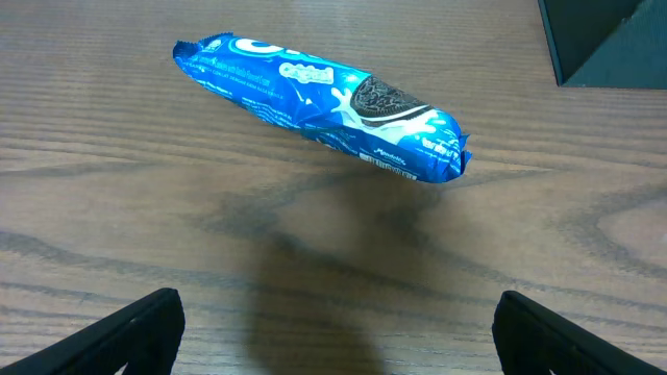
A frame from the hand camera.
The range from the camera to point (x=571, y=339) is 2.6 inches.
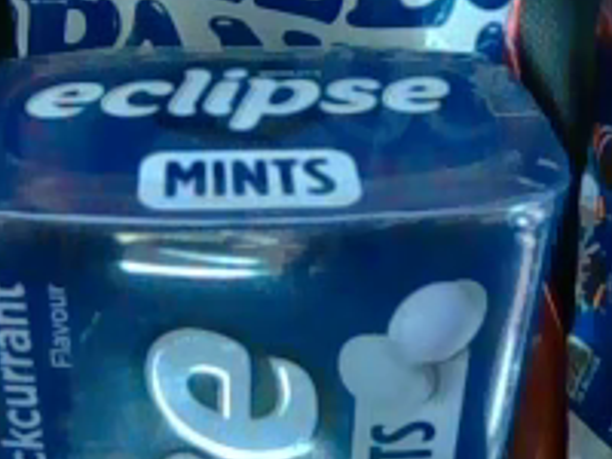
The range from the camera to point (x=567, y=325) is 4.0 inches.
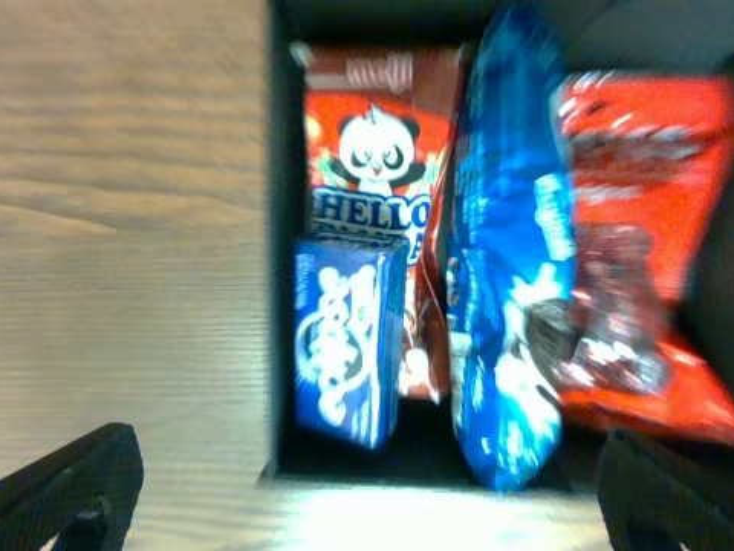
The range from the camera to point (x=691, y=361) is 7.9 inches.
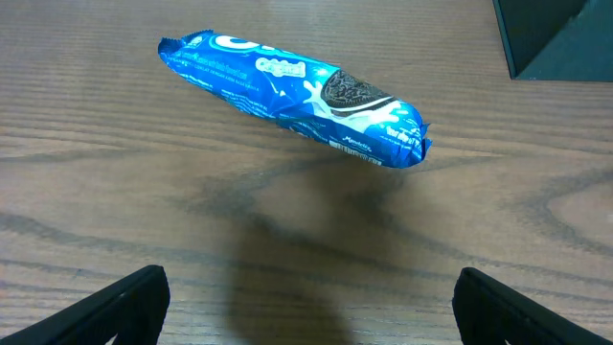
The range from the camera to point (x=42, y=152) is 8.7 inches.
